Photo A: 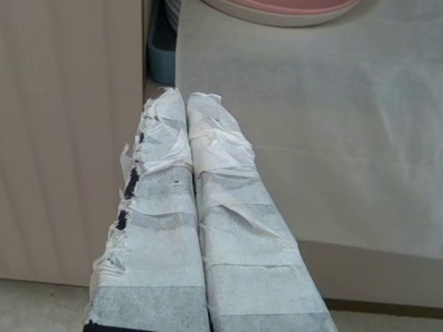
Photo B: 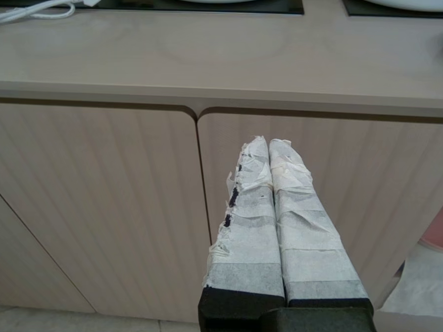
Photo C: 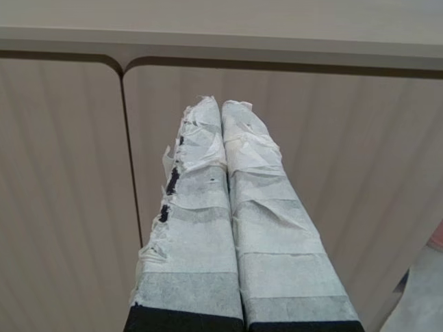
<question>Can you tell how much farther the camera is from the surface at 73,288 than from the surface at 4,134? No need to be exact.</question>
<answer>It's 11 inches farther away.</answer>
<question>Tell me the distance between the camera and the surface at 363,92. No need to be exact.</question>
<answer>About 18 inches from the camera.</answer>
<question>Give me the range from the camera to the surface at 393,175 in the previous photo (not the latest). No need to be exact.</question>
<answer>Looks like 19 inches.</answer>
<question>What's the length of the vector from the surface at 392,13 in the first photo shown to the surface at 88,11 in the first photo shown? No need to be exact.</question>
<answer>Estimated: 12 inches.</answer>
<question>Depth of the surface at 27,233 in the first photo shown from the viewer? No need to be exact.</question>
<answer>Close to 25 inches.</answer>
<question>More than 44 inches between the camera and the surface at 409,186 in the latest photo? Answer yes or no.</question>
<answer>No</answer>
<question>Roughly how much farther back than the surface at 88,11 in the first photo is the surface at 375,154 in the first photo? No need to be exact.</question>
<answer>About 5 inches further away.</answer>
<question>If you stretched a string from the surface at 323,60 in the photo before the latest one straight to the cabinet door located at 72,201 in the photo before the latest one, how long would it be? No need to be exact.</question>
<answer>roughly 20 inches</answer>
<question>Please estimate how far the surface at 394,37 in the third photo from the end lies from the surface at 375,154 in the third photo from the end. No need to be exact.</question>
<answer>Looks like 5 inches.</answer>
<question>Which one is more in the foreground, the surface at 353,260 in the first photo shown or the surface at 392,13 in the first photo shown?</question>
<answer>Closer: the surface at 392,13 in the first photo shown</answer>
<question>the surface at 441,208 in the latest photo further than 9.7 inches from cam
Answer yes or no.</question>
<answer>Yes</answer>
